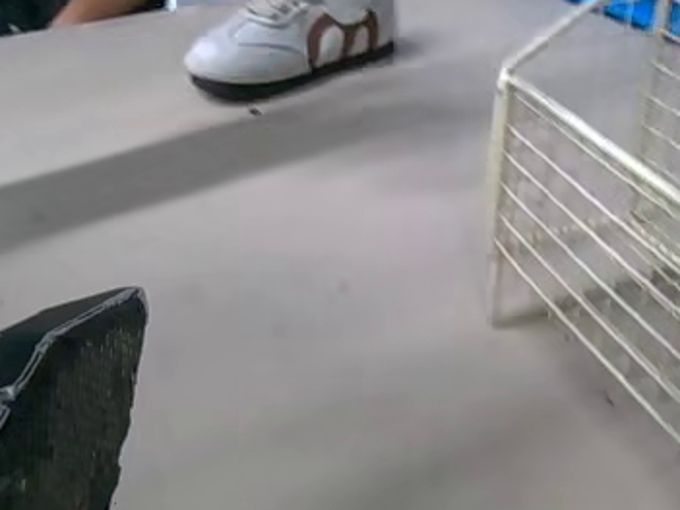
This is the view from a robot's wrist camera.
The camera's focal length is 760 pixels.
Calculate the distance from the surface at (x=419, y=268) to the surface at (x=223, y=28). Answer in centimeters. 24.9 cm
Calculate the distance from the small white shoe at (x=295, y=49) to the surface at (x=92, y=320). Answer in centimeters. 42.8 cm
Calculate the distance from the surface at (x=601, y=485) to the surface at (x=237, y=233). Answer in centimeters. 20.0 cm
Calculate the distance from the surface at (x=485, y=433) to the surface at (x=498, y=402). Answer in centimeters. 1.6 cm
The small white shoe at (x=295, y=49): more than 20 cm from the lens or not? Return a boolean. true
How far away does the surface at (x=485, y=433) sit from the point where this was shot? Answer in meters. 0.263 m
